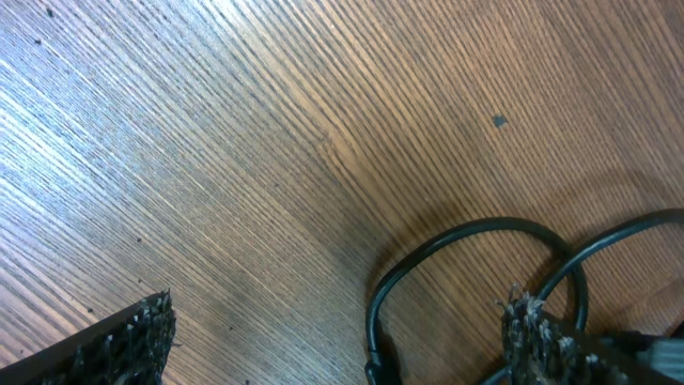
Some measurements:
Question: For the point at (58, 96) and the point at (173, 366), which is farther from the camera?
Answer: the point at (173, 366)

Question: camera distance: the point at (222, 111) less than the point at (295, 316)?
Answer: yes

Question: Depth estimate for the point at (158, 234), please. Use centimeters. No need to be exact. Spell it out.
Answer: fourteen centimetres

